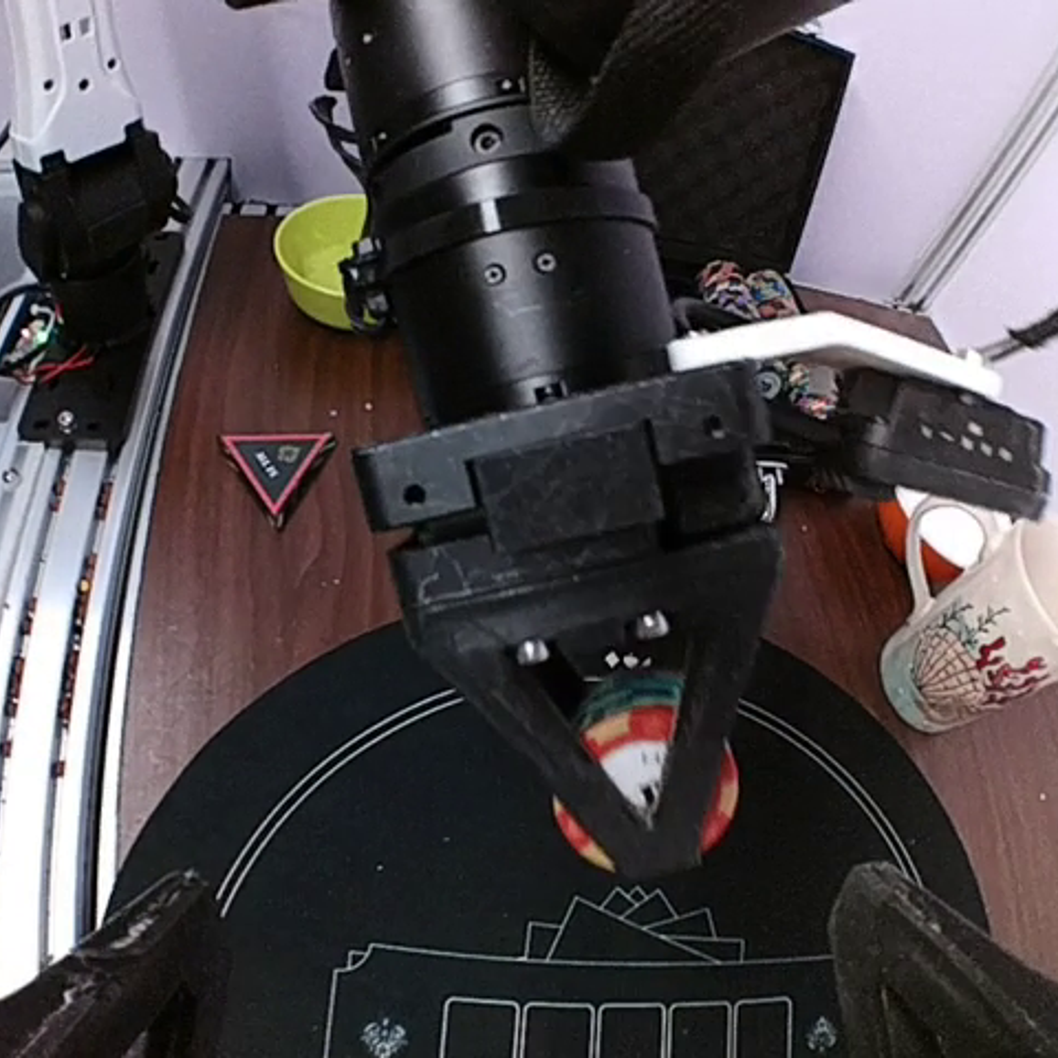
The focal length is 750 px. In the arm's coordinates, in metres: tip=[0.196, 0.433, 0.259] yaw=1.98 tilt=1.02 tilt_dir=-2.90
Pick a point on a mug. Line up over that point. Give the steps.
Mug: pixel (1030, 616)
Spot straight below the gripper: (385, 955)
Offset right in the image ≈ 0.294 m
Offset up in the image ≈ 0.129 m
Image right, in the arm's axes = (cos(yaw), sin(yaw)) = (cos(1.98), sin(1.98)) = (-0.398, 0.917)
Image up, in the arm's axes = (-sin(yaw), cos(yaw)) = (-0.917, -0.398)
Move = offset right · image right + offset up · image up = 0.294 · (-0.398, 0.917) + 0.129 · (-0.917, -0.398) = (-0.235, 0.218) m
Target = tip + move = (0.196, 0.433) + (-0.235, 0.218) = (-0.039, 0.651) m
Distance to move = √((-0.235)² + 0.218²) = 0.321 m
Lined up before moving (within 0.02 m)? 0.321 ≥ 0.02, so no
